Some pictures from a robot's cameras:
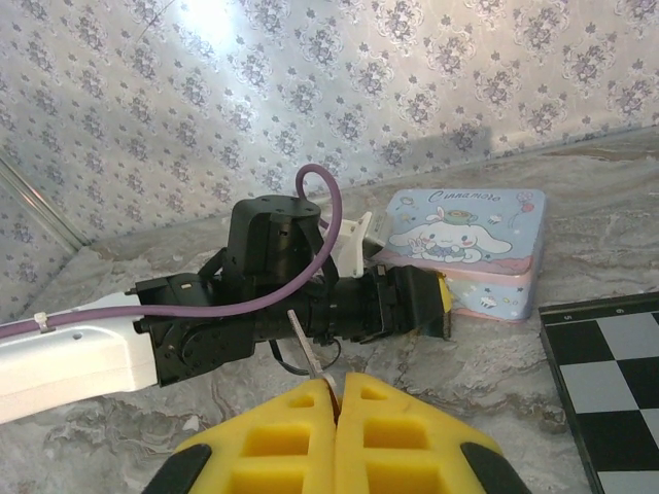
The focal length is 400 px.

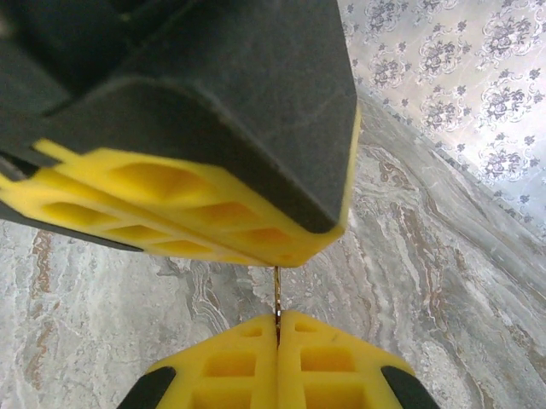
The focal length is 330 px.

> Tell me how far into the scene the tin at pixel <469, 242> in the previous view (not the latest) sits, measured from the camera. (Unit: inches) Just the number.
16.1
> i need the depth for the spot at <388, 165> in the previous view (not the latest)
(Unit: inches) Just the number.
27.4
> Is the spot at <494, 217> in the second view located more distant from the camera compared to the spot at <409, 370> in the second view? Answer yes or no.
Yes
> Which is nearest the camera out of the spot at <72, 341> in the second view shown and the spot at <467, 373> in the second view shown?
spot at <72, 341> in the second view shown
